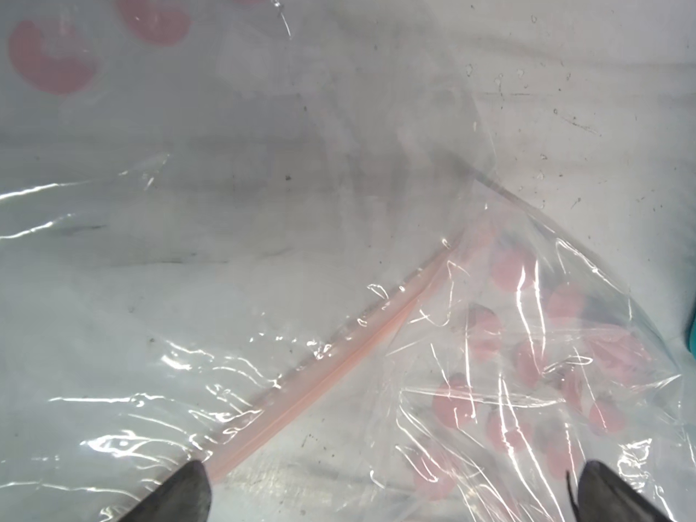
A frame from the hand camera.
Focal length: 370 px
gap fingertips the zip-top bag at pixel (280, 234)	4 inches
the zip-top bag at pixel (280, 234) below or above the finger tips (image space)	above
